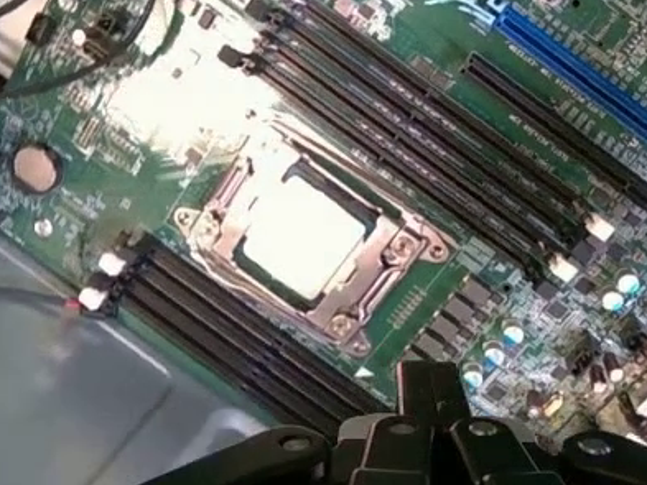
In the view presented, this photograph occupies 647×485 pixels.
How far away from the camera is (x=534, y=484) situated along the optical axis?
88 mm

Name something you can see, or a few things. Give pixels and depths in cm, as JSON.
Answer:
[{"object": "mobo", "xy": [394, 20], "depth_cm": 24.0}]

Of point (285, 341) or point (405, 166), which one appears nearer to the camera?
point (405, 166)

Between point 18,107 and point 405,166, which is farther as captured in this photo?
point 18,107

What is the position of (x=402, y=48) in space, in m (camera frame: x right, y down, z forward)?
(0.030, -0.074, 0.242)

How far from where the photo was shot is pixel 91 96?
0.280 metres

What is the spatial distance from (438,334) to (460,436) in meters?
0.166

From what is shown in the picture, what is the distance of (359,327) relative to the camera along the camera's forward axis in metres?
0.281

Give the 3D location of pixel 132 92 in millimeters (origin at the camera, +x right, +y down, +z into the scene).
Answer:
(-80, -63, 275)

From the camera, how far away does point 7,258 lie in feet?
1.002

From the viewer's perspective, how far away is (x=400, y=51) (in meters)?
0.243

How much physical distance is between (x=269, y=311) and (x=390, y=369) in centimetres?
5.9

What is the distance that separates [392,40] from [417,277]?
96 mm

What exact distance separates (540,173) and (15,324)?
0.726ft

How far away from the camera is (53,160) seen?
0.289m

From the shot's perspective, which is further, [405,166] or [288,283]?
[288,283]

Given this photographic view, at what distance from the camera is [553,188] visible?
0.790 ft

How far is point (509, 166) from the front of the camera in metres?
0.247
